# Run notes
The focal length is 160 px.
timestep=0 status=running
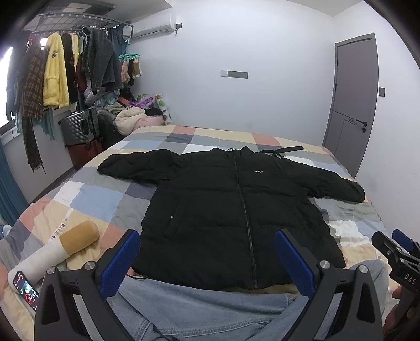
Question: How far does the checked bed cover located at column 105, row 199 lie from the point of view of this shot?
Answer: About 552 millimeters.

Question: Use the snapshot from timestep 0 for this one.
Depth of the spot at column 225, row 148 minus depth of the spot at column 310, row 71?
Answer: About -432 millimeters.

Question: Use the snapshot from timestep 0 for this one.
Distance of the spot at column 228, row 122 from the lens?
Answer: About 2104 millimeters.

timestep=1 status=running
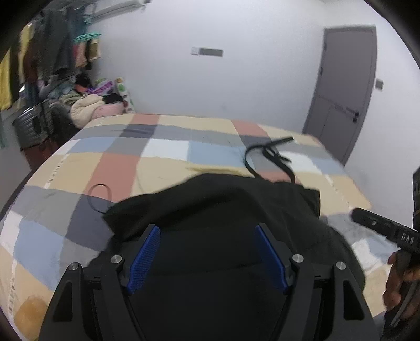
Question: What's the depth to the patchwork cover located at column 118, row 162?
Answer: About 551 millimeters.

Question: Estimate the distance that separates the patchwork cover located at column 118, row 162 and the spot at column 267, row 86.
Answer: About 1769 millimeters.

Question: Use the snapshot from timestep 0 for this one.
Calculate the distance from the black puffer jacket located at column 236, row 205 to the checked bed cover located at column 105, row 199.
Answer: About 504 millimeters.

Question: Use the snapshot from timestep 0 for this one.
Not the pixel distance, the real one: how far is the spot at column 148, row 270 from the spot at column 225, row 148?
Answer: About 824 millimeters.

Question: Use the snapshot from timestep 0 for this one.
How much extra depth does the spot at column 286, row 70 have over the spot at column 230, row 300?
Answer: About 1247 millimeters.

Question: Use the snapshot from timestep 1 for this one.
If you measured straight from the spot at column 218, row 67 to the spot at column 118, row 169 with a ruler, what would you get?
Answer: About 1585 millimeters.

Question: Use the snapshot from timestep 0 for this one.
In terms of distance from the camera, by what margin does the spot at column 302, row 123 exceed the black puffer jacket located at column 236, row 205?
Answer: About 1349 millimeters.

